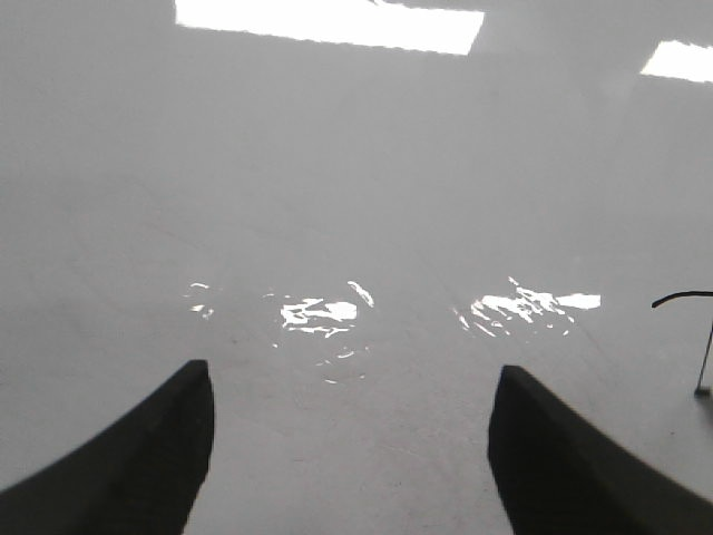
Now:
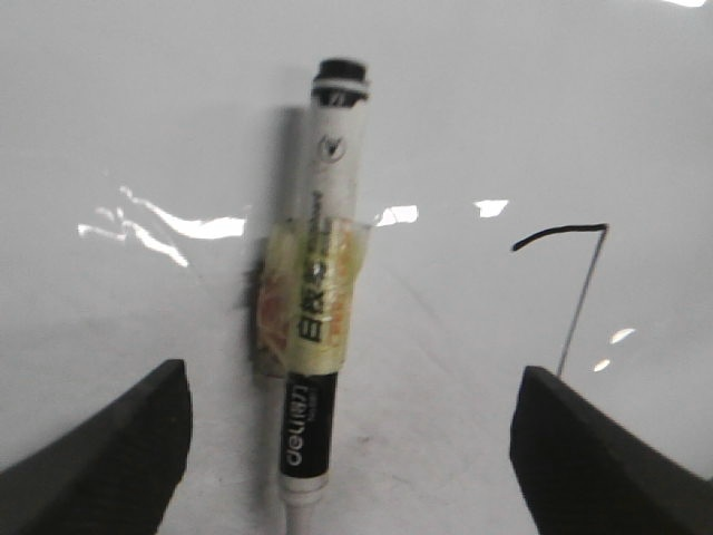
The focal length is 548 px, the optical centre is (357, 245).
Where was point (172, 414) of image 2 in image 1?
on the gripper
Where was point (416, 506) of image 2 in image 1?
hidden
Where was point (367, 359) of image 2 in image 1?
[560, 377]
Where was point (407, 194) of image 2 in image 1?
[584, 269]
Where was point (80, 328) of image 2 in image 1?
[407, 338]
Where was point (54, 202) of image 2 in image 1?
[400, 268]
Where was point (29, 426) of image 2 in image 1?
[381, 391]
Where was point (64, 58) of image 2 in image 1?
[409, 195]
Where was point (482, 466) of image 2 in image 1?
hidden
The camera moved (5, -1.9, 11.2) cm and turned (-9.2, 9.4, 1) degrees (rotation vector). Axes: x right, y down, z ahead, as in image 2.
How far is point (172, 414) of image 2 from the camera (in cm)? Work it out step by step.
Same point in image 1: it moves with the camera, so can't triangulate
Depth by eye ~ 9.8 cm
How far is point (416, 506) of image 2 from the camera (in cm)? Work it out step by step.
Same point in image 1: hidden, so can't triangulate
Depth by eye ~ 19.3 cm
